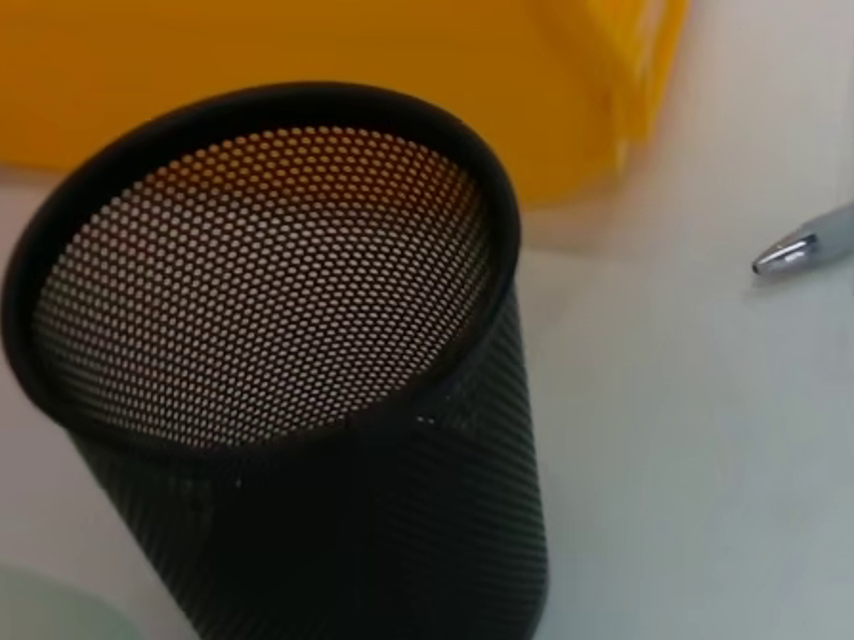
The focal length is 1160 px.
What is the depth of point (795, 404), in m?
0.28
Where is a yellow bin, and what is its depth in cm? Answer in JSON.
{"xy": [560, 81], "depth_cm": 27.6}
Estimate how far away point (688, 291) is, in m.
0.30
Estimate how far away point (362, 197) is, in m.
0.22
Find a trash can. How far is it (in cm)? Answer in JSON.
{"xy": [262, 316], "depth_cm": 23.9}
